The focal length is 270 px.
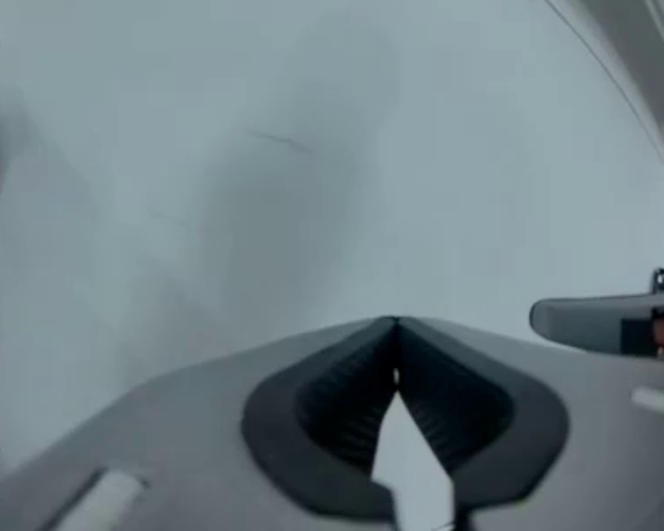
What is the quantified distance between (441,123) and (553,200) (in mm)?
499

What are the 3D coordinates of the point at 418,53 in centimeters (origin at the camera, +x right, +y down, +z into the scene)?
(17.7, -45.4, 43.6)

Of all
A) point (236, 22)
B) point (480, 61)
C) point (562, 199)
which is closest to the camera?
point (236, 22)

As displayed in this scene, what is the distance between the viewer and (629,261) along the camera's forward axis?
39.59 inches

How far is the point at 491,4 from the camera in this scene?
452mm

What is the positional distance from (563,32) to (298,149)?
126.0 cm

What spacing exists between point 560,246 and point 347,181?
2.492ft

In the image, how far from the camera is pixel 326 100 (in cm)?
41.3

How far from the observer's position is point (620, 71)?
79.0 centimetres

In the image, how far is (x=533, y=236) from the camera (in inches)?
24.85

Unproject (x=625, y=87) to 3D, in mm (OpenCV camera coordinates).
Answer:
(1850, -1000, 792)

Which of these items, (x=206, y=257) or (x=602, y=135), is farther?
(x=602, y=135)

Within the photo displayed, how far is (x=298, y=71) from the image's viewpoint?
1.276 feet

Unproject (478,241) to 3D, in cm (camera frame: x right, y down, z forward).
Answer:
(34.1, -4.3, 56.7)

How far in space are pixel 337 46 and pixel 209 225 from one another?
396 mm

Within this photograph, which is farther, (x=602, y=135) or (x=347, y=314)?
(x=602, y=135)

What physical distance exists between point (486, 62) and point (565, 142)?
45.0 cm

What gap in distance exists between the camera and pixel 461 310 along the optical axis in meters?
0.589

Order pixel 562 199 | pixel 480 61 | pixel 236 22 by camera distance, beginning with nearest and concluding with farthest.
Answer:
pixel 236 22, pixel 480 61, pixel 562 199

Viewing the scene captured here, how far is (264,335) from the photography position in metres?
0.471

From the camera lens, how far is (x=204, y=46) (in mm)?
340

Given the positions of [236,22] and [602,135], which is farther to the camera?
[602,135]

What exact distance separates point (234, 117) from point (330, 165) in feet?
0.587
